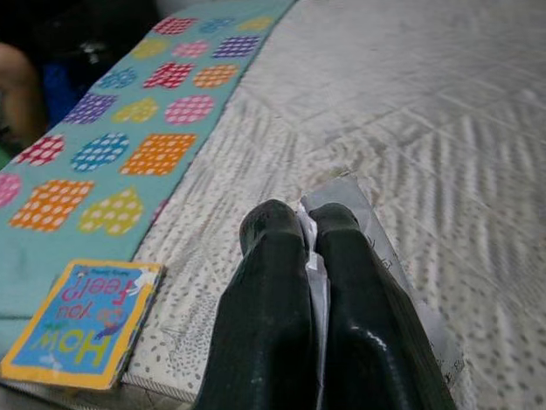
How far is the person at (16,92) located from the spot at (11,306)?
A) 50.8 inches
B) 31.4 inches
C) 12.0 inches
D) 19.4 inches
B
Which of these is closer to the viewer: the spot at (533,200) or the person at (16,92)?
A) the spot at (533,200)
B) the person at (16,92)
A
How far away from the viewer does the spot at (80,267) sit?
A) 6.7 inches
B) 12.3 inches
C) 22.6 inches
C
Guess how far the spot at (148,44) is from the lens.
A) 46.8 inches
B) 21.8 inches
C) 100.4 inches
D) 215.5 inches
A
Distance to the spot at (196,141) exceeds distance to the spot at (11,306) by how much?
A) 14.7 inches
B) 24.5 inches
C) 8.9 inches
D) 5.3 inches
C
